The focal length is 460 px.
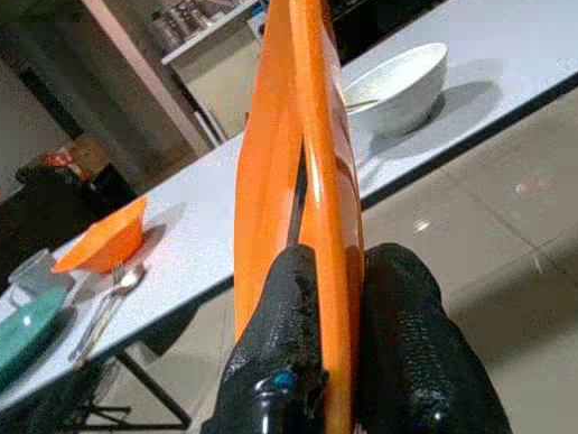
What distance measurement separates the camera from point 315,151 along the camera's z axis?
6.7 cm

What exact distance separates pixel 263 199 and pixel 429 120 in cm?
39.6

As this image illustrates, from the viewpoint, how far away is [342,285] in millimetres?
64

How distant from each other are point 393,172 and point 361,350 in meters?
0.426

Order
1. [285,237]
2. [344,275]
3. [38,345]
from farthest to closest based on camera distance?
[38,345], [285,237], [344,275]

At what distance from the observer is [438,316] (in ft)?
0.223

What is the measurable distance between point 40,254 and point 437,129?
0.718 metres

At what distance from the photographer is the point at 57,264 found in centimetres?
80.1

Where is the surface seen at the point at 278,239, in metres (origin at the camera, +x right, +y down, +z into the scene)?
(-0.004, 0.008, 0.165)

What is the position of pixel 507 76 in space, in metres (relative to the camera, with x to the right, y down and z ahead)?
(0.250, -0.160, 0.503)

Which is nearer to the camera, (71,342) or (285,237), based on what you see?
(285,237)

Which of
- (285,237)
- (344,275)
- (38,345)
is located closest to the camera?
(344,275)

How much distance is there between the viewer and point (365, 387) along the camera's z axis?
64 mm

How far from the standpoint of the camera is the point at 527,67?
49.7 cm

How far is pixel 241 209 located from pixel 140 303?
45.5 cm

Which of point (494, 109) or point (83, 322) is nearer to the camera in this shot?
point (494, 109)

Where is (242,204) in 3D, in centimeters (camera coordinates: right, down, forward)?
(-2.0, -0.5, 20.1)

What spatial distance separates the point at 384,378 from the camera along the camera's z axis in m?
0.061

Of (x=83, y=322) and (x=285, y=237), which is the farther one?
(x=83, y=322)

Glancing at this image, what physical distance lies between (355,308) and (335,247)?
1.1 centimetres

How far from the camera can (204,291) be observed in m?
0.523

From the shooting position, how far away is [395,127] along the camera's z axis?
0.510m

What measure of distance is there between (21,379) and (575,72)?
29.55 inches
